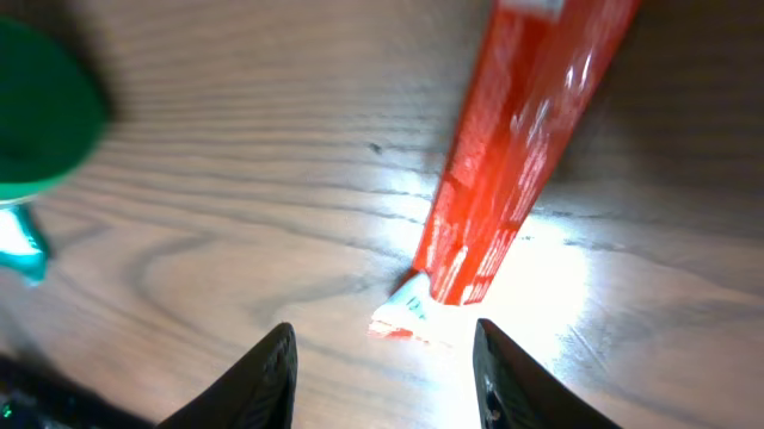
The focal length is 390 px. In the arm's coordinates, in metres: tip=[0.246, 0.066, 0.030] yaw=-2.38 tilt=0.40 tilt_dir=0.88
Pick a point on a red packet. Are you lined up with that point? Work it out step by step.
Red packet: pixel (553, 37)
Spot straight below the gripper: (423, 271)
Gap right in the picture ≈ 0.026 m
Gap up in the picture ≈ 0.071 m
Picture right, in the arm's axes = (cos(yaw), sin(yaw)) = (cos(-2.38), sin(-2.38)) = (-0.724, -0.690)
Picture up, in the arm's axes = (-sin(yaw), cos(yaw)) = (0.690, -0.724)
Move = gap right × picture right + gap up × picture up = 0.026 × (-0.724, -0.690) + 0.071 × (0.690, -0.724) = (0.030, -0.069) m
Target = tip + move = (0.246, 0.066) + (0.030, -0.069) = (0.276, -0.003) m
Length of the move = √(0.030² + (-0.069)²) = 0.075 m
Lined up (within 0.02 m)? 0.075 ≥ 0.02, so no
